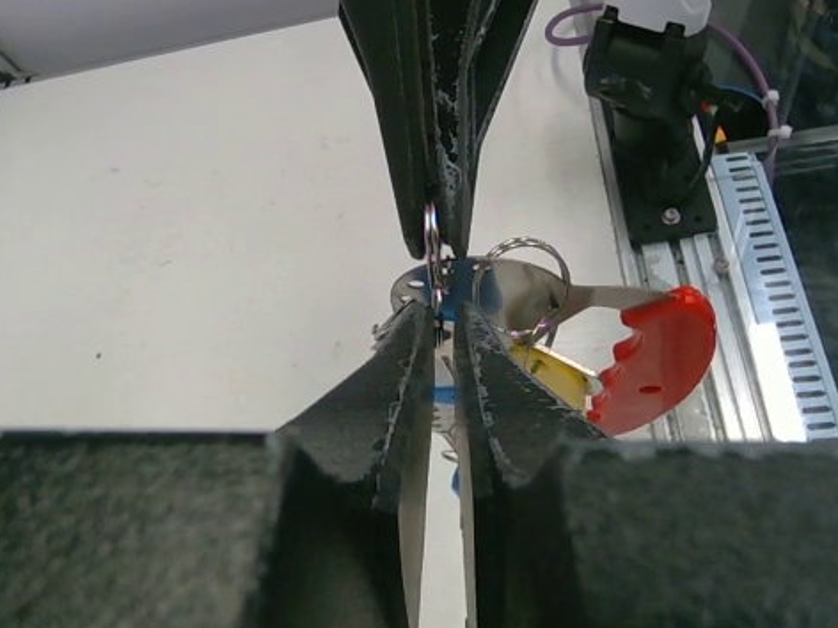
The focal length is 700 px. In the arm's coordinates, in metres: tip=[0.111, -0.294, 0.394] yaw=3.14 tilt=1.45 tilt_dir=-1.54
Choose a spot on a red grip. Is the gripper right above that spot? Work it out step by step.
Red grip: pixel (664, 359)
Where the gripper would land: (580, 557)
Offset right in the image ≈ 0.048 m
Offset up in the image ≈ 0.007 m
Image right, in the arm's axes = (cos(yaw), sin(yaw)) = (cos(3.14), sin(3.14)) = (-1.000, 0.002)
Image up, in the arm's axes = (-sin(yaw), cos(yaw)) = (-0.002, -1.000)
Move = offset right × image right + offset up × image up = 0.048 × (-1.000, 0.002) + 0.007 × (-0.002, -1.000) = (-0.048, -0.007) m
Goal = tip + move = (0.111, -0.294) + (-0.048, -0.007) = (0.063, -0.301) m
Distance to move = √((-0.048)² + (-0.007)²) = 0.049 m
Lined up (within 0.02 m)? 0.049 ≥ 0.02, so no
